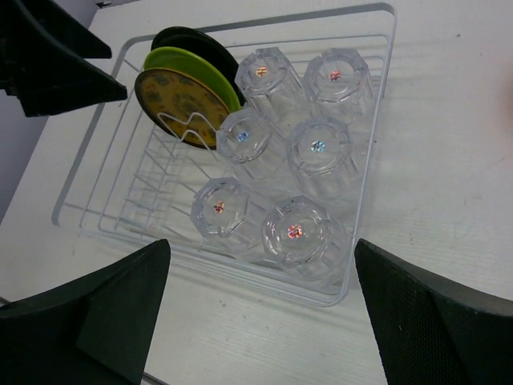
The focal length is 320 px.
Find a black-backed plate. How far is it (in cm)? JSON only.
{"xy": [184, 38], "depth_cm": 38.0}
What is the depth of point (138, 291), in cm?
11.1
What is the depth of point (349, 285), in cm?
34.6
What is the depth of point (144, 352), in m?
0.12
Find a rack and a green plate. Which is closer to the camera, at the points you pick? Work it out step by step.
Rack: pixel (134, 178), depth ~ 52.7 cm
Green plate: pixel (171, 58), depth ~ 38.4 cm
Depths: 38.4 < 52.7
Closer to the camera: green plate
